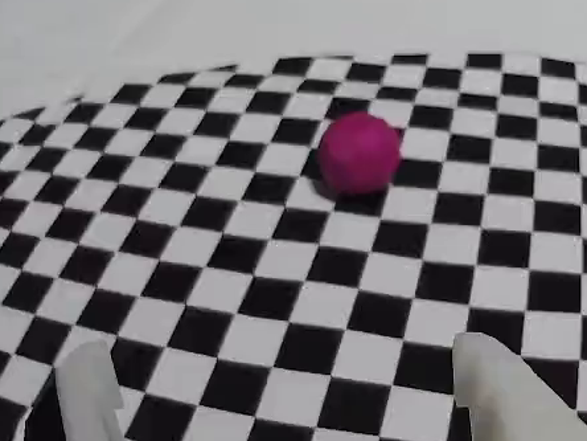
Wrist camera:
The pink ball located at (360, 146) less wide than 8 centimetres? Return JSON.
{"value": true}
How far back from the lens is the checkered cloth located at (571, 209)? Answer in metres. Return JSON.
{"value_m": 0.289}
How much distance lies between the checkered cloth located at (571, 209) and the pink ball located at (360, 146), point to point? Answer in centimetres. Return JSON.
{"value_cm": 8.9}
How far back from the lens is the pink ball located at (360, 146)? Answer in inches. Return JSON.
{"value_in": 11.0}
